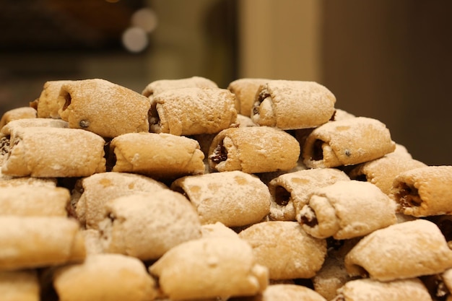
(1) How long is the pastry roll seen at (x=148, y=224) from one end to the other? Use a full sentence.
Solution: The maximum extent of the pastry roll seen at (x=148, y=224) is roughly 0.055 meters.
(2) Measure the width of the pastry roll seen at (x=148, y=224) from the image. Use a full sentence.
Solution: The true width of the pastry roll seen at (x=148, y=224) is 0.038 meters.
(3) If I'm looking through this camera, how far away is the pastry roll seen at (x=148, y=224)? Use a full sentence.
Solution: Judging by eye, the pastry roll seen at (x=148, y=224) is 0.423 meters from the camera.
